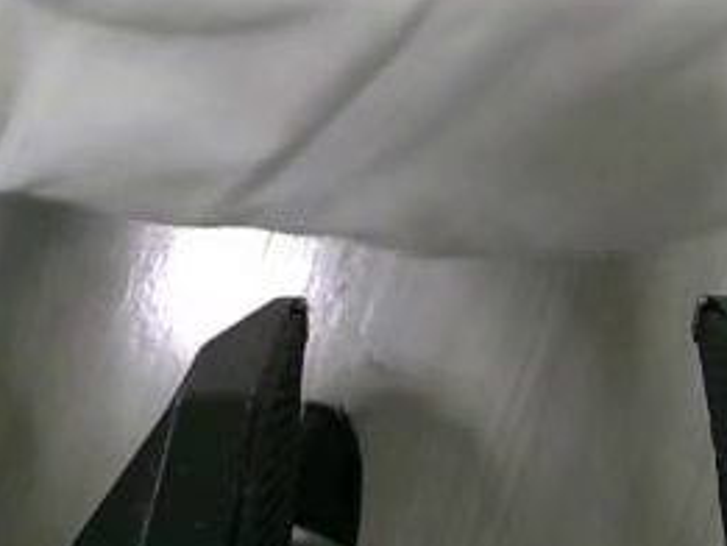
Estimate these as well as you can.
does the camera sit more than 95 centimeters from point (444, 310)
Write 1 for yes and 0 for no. 0
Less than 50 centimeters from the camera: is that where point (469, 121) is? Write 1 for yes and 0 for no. 1
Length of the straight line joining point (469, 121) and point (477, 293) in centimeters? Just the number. 39.0
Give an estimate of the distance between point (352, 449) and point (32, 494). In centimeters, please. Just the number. 17.3
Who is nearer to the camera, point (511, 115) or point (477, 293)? point (511, 115)
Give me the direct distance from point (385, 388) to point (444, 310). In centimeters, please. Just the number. 5.3
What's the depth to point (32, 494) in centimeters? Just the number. 61.0
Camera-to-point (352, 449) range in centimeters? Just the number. 60.1
